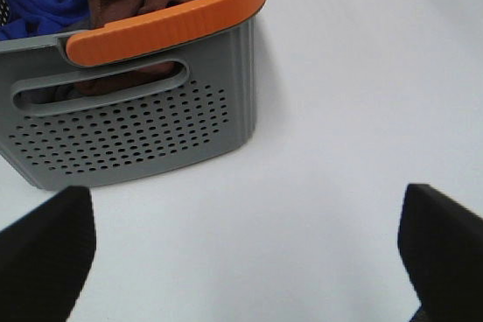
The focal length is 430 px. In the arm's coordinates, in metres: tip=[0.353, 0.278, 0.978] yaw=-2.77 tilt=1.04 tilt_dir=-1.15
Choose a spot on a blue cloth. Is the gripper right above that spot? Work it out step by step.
Blue cloth: pixel (43, 8)
Where the gripper would land: below the picture
Offset right in the picture ≈ -0.223 m
Offset up in the picture ≈ 0.311 m
Picture right, in the arm's axes = (cos(yaw), sin(yaw)) = (cos(-2.77), sin(-2.77)) = (-0.932, -0.363)
Picture up, in the arm's axes = (-sin(yaw), cos(yaw)) = (0.363, -0.932)
Move = offset right × picture right + offset up × picture up = -0.223 × (-0.932, -0.363) + 0.311 × (0.363, -0.932) = (0.321, -0.209) m
New position = tip + move = (0.353, 0.278) + (0.321, -0.209) = (0.674, 0.069) m
Distance to move = √(0.321² + (-0.209)²) = 0.383 m
Lined up (within 0.02 m)? 0.383 ≥ 0.02, so no
